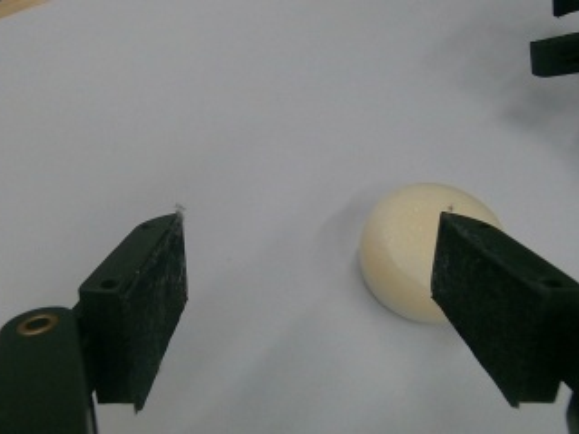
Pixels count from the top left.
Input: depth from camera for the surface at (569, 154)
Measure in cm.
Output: approx. 26.8 cm
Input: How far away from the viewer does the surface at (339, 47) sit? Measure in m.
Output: approx. 0.322 m
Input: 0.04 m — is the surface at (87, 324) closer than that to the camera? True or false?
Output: false
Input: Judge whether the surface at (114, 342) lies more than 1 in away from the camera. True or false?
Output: true
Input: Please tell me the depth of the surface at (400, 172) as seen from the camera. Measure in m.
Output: approx. 0.249 m
